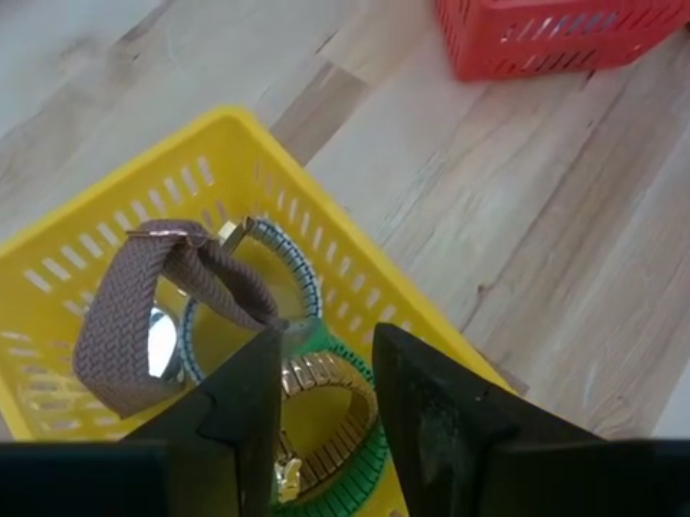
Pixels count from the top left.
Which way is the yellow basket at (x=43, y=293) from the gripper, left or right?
Going by the photo, left.
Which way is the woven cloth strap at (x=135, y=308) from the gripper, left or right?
Going by the photo, left.
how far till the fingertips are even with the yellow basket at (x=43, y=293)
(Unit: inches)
Looks like 2.1 inches.
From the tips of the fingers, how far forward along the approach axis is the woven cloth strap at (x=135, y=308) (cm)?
Roughly 1.5 centimetres ahead of the tips.
